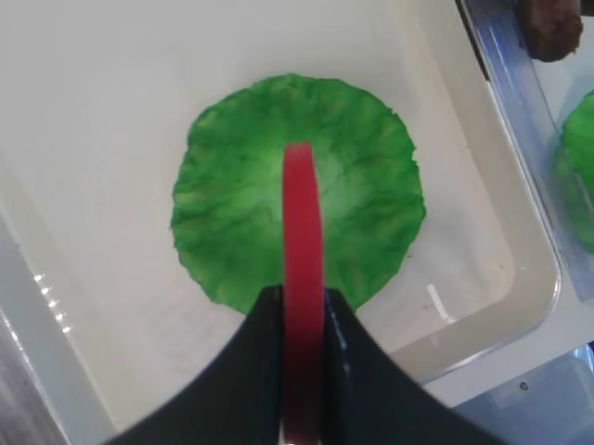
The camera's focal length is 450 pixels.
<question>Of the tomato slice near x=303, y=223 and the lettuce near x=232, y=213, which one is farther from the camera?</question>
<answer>lettuce</answer>
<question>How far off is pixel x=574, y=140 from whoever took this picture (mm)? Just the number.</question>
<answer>235</answer>
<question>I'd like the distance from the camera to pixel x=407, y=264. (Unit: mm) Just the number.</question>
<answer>244</answer>
